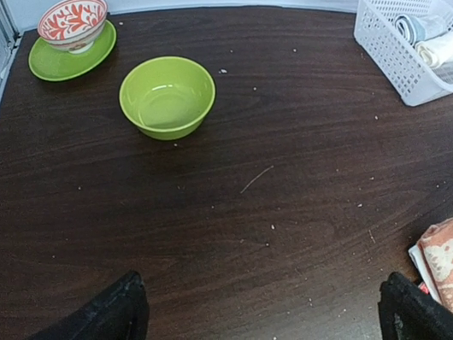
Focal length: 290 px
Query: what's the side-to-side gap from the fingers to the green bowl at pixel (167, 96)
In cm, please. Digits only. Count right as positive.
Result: -12.8
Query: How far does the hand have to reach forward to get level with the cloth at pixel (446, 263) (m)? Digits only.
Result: 0.138
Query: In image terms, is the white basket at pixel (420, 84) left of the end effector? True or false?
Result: false
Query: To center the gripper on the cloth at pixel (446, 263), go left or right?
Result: right
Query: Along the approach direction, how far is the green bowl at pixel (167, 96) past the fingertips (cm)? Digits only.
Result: 29.1
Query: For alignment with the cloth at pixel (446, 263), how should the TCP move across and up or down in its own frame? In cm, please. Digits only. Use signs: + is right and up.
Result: [22.7, -16.6]
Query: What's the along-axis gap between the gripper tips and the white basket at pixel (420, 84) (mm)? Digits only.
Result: 352
